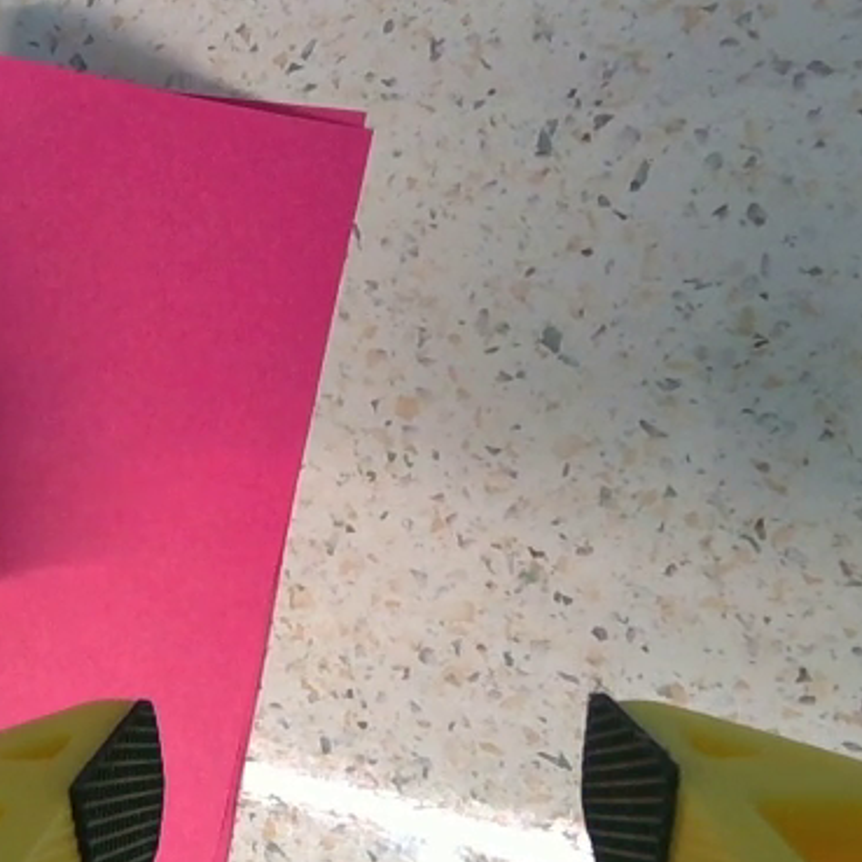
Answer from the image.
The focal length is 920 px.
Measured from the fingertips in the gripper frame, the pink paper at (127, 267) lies 46 mm to the left, 19 mm up and 98 mm forward.
